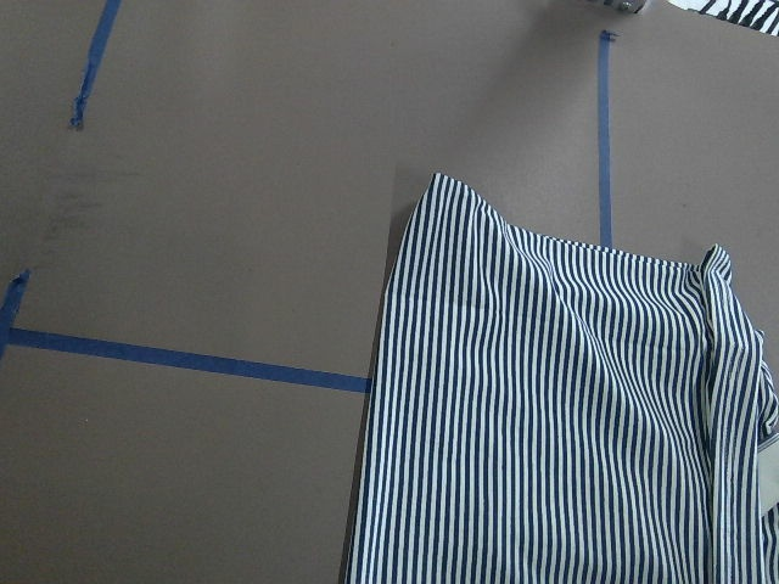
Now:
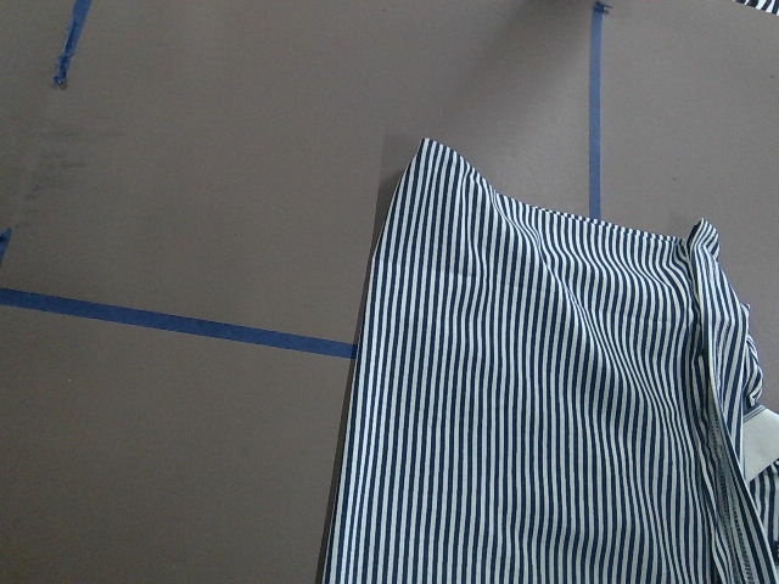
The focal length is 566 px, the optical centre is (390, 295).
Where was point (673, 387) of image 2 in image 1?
[688, 416]
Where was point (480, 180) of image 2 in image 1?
[491, 212]
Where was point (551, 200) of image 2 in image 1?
[562, 229]
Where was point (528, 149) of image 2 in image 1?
[538, 178]
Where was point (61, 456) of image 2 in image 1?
[80, 497]
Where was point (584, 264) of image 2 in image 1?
[597, 293]
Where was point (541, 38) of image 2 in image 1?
[548, 67]
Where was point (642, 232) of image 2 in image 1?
[653, 260]
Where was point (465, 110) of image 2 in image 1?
[475, 141]
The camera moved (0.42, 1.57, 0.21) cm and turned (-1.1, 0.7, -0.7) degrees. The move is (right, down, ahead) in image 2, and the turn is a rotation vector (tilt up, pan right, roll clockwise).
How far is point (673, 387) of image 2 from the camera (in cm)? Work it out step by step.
In image 1: (688, 416)
Lens distortion: small
Without the rotation = (688, 416) rotated by (1.1, -0.7, 0.7) degrees = (677, 408)
Parallax in y = 408 - 387 = 21 px
Pixels from centre = 408 - 295 = 113 px
Depth = (focal length * move down - pixels from centre * move ahead) / parallax = (566 * 1.57 - 113 * 0.21) / 21 = (888.62 - 23.73) / 21 = 864.89 / 21 = 41.2 cm
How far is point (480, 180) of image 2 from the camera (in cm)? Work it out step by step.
In image 1: (491, 212)
Lens distortion: small
Without the rotation = (491, 212) rotated by (1.1, -0.7, 0.7) degrees = (485, 202)
Parallax in y = 202 - 180 = 22 px
Pixels from centre = 202 - 295 = -93 px
Depth = (focal length * move down - pixels from centre * move ahead) / parallax = (566 * 1.57 - (-93) * 0.21) / 22 = (888.62 - (-19.53)) / 22 = 908.15 / 22 = 41.3 cm
